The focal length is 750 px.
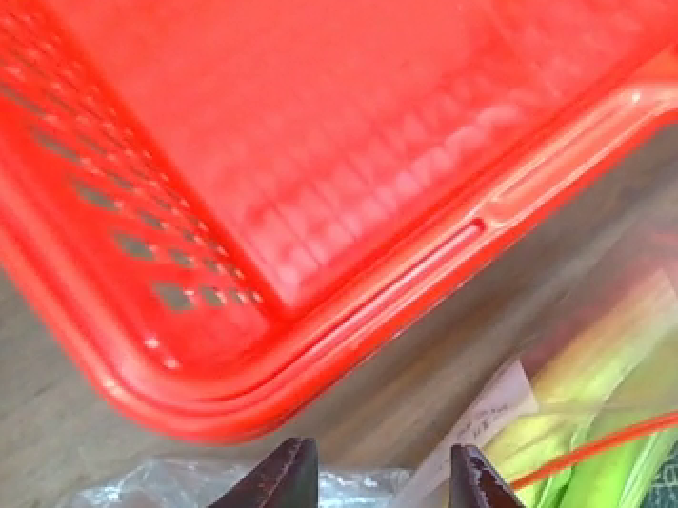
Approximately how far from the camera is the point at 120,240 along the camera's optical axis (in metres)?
0.181

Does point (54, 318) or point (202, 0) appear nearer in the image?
point (54, 318)

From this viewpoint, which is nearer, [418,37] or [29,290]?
[29,290]

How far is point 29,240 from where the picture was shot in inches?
5.60

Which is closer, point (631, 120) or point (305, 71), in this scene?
point (631, 120)

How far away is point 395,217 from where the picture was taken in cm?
38.8

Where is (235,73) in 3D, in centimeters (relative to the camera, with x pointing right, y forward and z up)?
(-5.1, 39.6, 9.1)

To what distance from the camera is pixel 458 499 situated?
115 millimetres

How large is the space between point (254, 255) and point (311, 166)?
54mm

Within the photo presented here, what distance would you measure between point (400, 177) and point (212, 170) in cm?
9.5

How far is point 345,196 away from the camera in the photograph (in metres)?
0.388

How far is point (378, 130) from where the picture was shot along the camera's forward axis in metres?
0.394

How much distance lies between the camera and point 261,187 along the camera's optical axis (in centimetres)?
38.7

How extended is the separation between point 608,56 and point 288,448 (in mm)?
343

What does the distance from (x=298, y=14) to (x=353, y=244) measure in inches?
4.87

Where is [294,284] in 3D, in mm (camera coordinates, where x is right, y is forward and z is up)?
(-22, 380, -16)

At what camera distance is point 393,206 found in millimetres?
389

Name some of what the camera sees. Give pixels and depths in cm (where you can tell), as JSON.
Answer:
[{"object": "zipper", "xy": [659, 421]}, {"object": "basket", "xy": [376, 97], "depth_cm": 39.7}]
